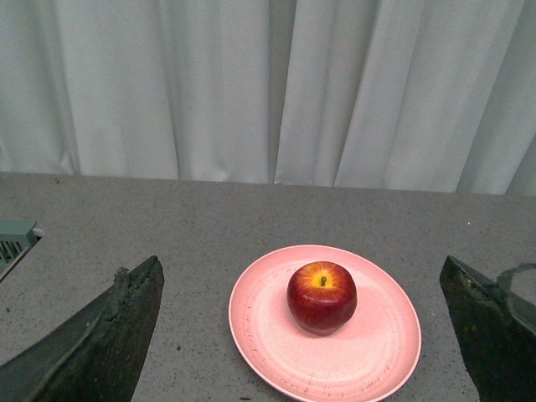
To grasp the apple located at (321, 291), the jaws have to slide right.
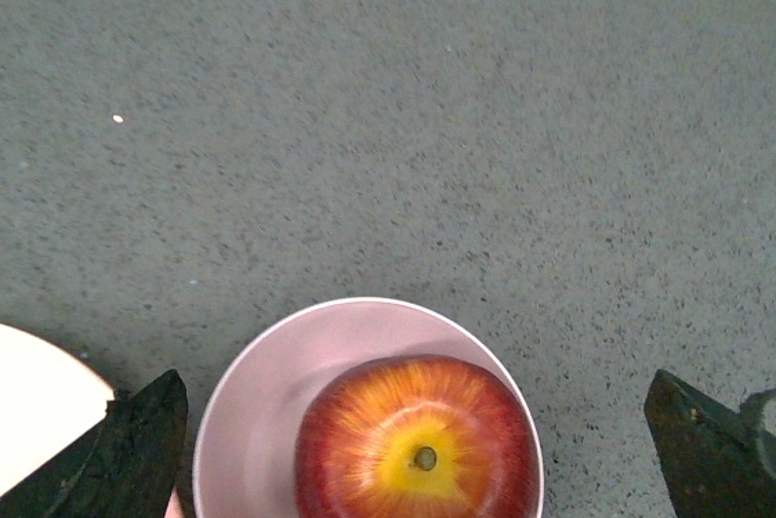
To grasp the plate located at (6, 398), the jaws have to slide left.
